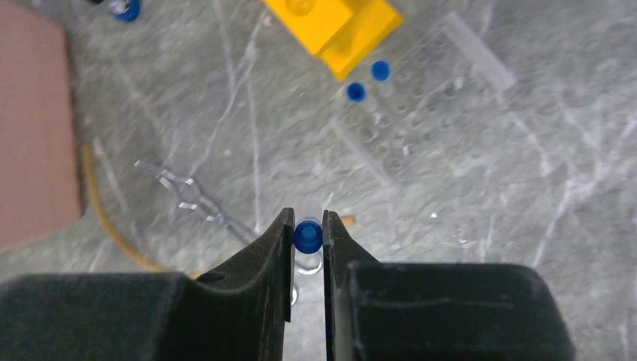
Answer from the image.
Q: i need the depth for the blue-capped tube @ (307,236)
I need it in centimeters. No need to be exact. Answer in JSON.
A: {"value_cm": 14}
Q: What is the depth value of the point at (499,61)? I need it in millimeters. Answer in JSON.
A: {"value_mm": 280}
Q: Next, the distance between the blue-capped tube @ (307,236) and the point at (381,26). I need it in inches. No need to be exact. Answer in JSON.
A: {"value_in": 9}
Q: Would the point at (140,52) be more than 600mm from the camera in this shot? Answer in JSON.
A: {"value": false}
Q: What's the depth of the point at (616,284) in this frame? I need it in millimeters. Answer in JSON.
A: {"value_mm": 279}
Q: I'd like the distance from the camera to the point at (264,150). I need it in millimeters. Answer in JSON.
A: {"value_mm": 345}
